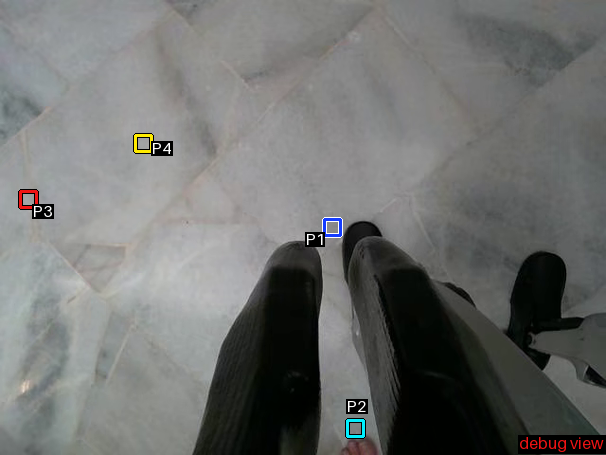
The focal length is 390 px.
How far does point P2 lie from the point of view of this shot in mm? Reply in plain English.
The depth of point P2 is 671 millimetres.
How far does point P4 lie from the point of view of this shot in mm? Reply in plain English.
Seen from the camera, point P4 lies at a depth of 688 millimetres.
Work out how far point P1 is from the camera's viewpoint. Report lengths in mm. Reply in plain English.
The depth of point P1 is 662 millimetres.
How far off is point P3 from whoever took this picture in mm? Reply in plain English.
Point P3 has a depth from the camera of 712 millimetres.
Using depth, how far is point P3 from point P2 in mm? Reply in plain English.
The direct distance between point P3 and point P2 works out to 727 millimetres.
